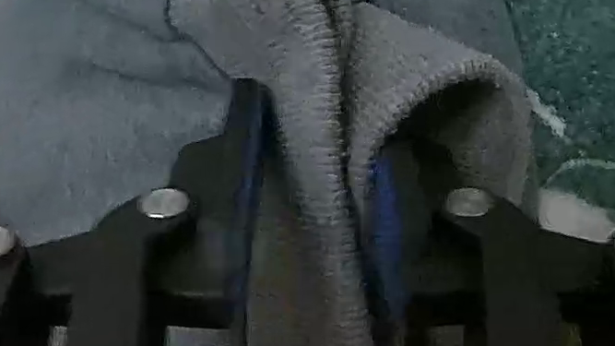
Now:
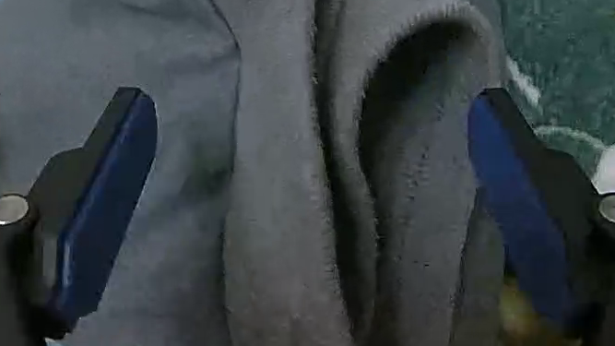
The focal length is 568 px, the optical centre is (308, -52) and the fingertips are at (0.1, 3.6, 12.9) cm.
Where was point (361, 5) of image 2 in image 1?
[369, 60]
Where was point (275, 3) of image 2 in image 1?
[279, 65]
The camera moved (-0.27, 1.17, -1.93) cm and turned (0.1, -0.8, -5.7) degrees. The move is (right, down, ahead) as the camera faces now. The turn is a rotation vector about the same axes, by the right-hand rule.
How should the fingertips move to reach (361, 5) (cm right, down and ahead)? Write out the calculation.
Same point in image 1: (369, 60)
Lens distortion: small
Without the rotation = (369, 60) rotated by (-0.1, 0.8, 5.7) degrees = (366, 67)
Shift in y = 67 - 5 = 62 px
Pixels from centre = 67 - (-52) = 119 px
Depth = (focal length · move down - pixels from centre · move ahead) / shift = (568 · 1.17 - 119 · (-1.93)) / 62 = (664.56 - (-229.67)) / 62 = 894.23 / 62 = 14.4 cm
Right of the camera = (x - centre x) · depth / focal length = (361 - 308) · 14.4 / 568 = 1.3 cm
Down from the camera = (y - centre y) · depth / focal length = (5 - (-52)) · 14.4 / 568 = 1.4 cm
From the fingertips = (right, down, depth) - fingertips = (1.3, 1.4, 14.4) - (0.1, 3.6, 12.9) = (1.2, -2.2, 1.5) cm
Would the fingertips close on that exact spot? no
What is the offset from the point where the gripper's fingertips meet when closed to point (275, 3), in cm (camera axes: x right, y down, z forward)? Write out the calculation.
Same point in image 1: (279, 65)
Lens distortion: small
Without the rotation = (279, 65) rotated by (-0.1, 0.8, 5.7) degrees = (275, 63)
Shift in y = 63 - 3 = 60 px
Pixels from centre = 63 - (-52) = 115 px
Depth = (focal length · move down - pixels from centre · move ahead) / shift = (568 · 1.17 - 115 · (-1.93)) / 60 = (664.56 - (-221.95)) / 60 = 886.51 / 60 = 14.8 cm
Right of the camera = (x - centre x) · depth / focal length = (275 - 308) · 14.8 / 568 = -0.9 cm
Down from the camera = (y - centre y) · depth / focal length = (3 - (-52)) · 14.8 / 568 = 1.4 cm
From the fingertips = (right, down, depth) - fingertips = (-0.9, 1.4, 14.8) - (0.1, 3.6, 12.9) = (-1.0, -2.2, 1.9) cm
Would the fingertips close on that exact spot? no
